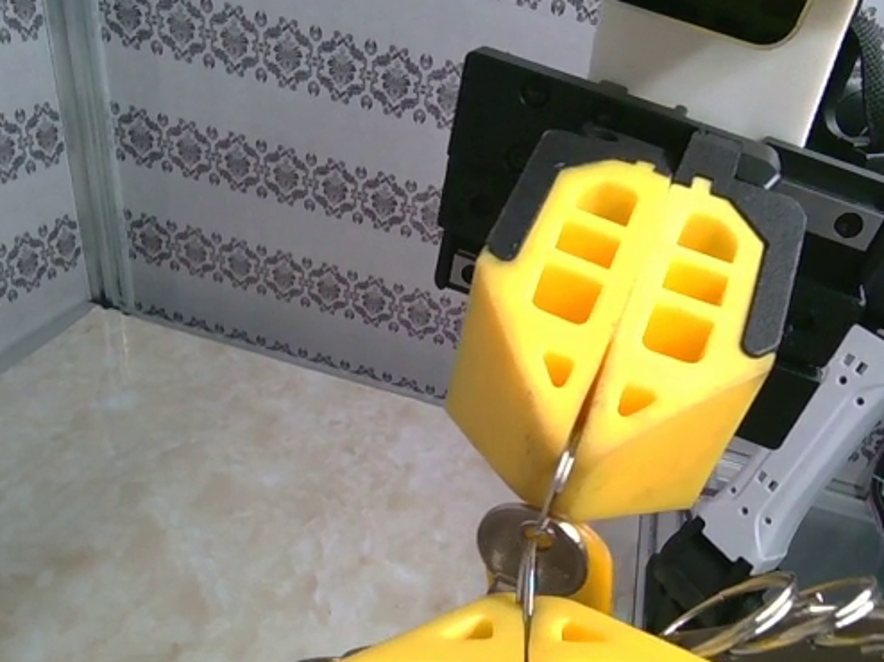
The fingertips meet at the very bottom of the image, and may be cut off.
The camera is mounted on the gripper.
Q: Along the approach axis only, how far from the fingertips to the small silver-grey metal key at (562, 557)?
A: 0.015 m
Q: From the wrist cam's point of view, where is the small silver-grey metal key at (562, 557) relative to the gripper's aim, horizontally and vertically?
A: Right: 0.005 m / up: 0.000 m
